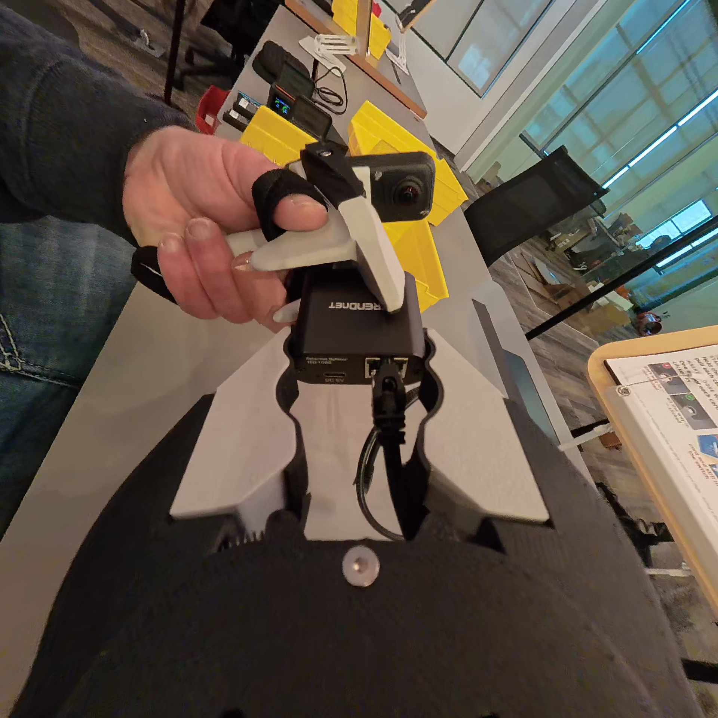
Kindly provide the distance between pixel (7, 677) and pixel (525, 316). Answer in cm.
about 330.5 centimetres
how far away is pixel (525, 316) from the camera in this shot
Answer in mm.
about 2884 millimetres
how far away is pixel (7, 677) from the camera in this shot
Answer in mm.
about 148 millimetres
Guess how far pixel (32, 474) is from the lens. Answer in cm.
about 21.2 centimetres
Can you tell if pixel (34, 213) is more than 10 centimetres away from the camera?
yep
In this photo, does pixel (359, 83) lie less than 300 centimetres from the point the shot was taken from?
yep
